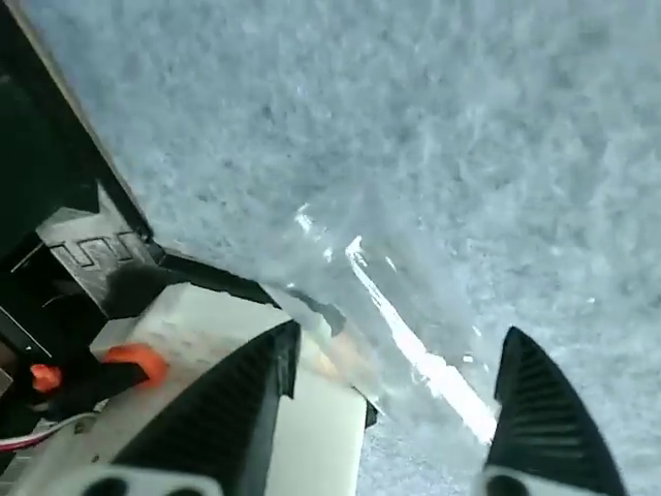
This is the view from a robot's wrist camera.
Can you estimate how far the point at x=328, y=235 is from the point at x=181, y=220? Use inches. Roughly is fine. Spell it out. Two inches
Is the point at x=475, y=374 nearer than 5 inches to the camera or not? Yes or no? No
Camera distance of the point at x=328, y=235? Use inches. Roughly is fine. Spell it out. Six inches
Could you tell me how far apart the point at x=233, y=231 and the point at x=490, y=313 really are? Use inches. Roughly is fine. Spell it out. Three inches
